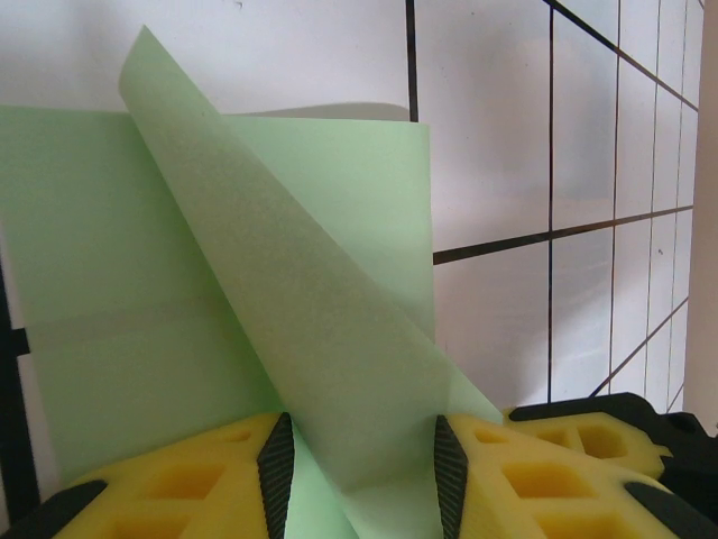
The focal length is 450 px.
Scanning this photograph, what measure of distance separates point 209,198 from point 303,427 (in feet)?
0.168

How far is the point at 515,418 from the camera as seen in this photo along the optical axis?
0.131 m

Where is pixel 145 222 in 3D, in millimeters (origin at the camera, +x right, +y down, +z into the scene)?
(-37, -8, 76)

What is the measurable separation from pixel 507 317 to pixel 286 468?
0.114m

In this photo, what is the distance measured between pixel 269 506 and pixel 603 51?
273 mm

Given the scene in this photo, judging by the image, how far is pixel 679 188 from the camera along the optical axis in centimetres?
41.5

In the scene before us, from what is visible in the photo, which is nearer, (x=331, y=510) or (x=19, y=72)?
(x=19, y=72)

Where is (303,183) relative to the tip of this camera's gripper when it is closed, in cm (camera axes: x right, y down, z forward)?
(-1.3, -5.4, 0.6)

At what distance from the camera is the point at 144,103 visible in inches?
2.87

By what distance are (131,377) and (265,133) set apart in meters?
0.054

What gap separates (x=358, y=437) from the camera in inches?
3.67

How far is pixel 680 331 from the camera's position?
0.467m

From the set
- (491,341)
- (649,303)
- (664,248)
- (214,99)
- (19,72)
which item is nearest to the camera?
(19,72)

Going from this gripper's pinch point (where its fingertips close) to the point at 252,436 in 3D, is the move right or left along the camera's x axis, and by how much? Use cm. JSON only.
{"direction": "left", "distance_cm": 2.0}

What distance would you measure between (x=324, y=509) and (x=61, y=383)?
2.79 inches

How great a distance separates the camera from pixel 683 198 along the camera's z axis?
16.99 inches

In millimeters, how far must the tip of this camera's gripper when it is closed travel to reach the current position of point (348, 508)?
21

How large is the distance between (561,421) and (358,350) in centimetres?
7.4

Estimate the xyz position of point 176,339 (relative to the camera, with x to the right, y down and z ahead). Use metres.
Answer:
(-0.033, 0.012, 0.081)

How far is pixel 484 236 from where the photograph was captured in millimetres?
159

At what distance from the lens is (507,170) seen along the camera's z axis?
0.555 ft

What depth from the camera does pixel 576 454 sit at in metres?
0.071

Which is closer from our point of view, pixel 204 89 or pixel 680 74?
pixel 204 89

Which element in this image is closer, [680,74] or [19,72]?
[19,72]

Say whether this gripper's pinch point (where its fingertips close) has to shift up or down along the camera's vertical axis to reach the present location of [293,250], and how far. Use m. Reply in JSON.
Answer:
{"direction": "up", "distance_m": 0.038}

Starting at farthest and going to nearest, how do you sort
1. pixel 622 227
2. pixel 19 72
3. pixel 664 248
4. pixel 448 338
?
pixel 664 248 → pixel 622 227 → pixel 448 338 → pixel 19 72

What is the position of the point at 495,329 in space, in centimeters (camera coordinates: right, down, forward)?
(5.3, 2.2, 17.0)
